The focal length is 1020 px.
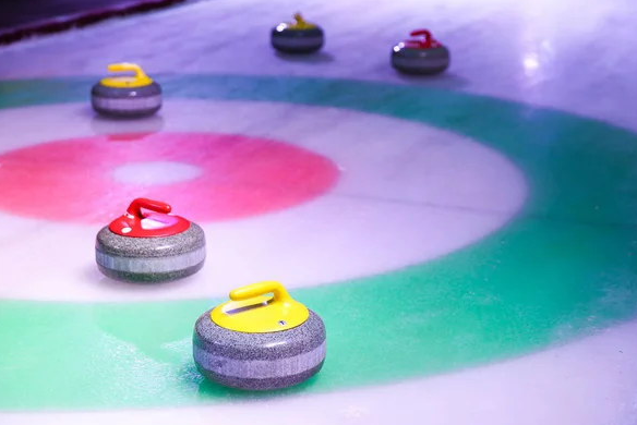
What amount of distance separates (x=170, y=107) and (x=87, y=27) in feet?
11.7

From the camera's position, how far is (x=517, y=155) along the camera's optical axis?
634 cm

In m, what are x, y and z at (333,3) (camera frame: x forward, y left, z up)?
(12.47, -0.18, 2.55)

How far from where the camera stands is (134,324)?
383 cm

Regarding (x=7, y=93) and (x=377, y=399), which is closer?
(x=377, y=399)

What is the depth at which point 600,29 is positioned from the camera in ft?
34.5

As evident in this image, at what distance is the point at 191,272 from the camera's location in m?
4.21

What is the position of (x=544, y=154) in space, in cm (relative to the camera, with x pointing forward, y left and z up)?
(637, -141, 36)

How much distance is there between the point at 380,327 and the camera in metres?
3.82

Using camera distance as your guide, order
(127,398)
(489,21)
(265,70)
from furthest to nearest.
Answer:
(489,21), (265,70), (127,398)

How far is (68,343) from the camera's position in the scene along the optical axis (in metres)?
3.67

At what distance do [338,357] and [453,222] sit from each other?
65.7 inches

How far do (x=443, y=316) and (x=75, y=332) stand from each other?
138 cm

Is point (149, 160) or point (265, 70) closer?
point (149, 160)

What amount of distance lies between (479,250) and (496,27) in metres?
6.62

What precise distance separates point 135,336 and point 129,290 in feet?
1.55

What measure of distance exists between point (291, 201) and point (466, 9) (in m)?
7.17

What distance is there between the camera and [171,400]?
10.7 feet

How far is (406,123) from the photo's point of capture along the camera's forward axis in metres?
7.18

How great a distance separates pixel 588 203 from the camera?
5406mm

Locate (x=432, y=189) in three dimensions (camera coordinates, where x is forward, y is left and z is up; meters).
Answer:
(5.67, -0.63, 0.13)

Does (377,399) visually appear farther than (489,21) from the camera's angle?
No

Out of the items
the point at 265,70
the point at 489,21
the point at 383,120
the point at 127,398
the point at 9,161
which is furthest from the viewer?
the point at 489,21
